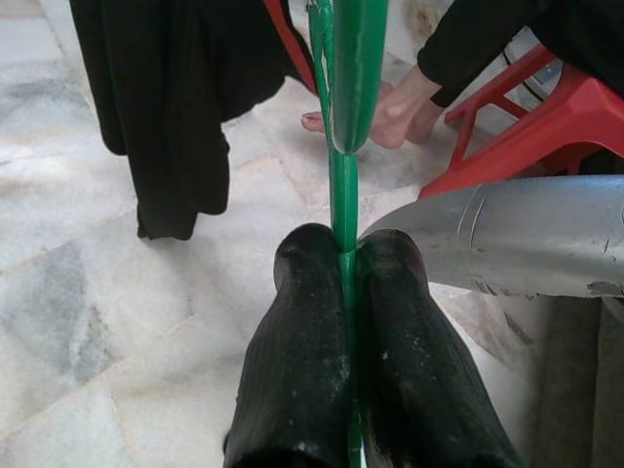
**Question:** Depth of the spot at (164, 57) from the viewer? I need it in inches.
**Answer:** 13.2 inches from the camera.

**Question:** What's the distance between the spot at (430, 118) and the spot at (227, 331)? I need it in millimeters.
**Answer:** About 672 millimeters apart.

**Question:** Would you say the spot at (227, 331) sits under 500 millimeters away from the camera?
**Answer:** Nope

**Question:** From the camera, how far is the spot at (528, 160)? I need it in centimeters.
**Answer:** I'd estimate 73.0 centimeters.

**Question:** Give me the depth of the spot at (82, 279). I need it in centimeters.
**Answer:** The camera is 71.9 centimeters from the spot at (82, 279).

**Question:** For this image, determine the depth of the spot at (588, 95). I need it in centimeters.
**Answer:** Looks like 60.1 centimeters.

